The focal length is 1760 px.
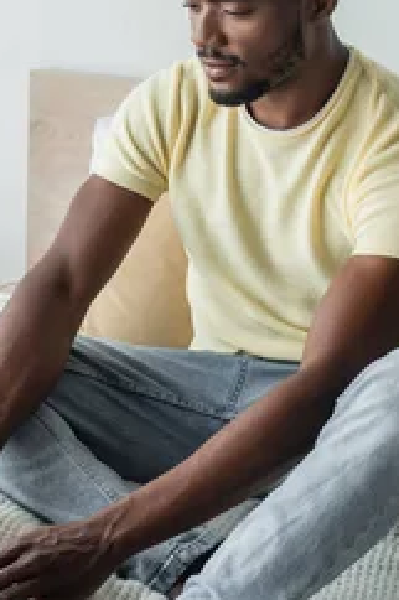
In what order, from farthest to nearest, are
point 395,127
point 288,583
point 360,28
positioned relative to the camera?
point 360,28
point 395,127
point 288,583

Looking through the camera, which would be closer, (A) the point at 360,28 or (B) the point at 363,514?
(B) the point at 363,514

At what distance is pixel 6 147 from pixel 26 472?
2.60 feet

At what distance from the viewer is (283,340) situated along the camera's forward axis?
6.63 ft

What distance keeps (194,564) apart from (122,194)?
47 cm

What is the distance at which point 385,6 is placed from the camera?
7.73ft

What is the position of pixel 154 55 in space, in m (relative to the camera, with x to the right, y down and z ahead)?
(-0.06, -0.35, 2.48)

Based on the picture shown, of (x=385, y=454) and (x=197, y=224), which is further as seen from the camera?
(x=197, y=224)

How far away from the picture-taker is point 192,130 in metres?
2.03

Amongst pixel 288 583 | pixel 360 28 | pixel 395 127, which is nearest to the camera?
pixel 288 583

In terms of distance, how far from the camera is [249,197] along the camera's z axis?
2.01 metres

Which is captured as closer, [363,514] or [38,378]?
[363,514]

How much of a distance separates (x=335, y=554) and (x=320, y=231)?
1.55 ft

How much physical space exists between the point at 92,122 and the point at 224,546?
3.18 feet

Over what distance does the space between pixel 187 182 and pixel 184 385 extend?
0.77 feet

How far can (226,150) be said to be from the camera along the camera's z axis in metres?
2.00

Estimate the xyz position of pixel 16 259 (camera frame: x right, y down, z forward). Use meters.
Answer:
(-0.28, -0.06, 2.63)

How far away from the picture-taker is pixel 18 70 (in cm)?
254

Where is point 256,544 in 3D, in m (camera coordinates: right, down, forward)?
(0.05, 0.22, 1.61)

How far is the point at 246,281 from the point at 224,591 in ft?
1.70

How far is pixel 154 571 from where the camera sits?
5.87ft

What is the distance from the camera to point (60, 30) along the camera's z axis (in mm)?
2506

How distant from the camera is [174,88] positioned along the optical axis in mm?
2028
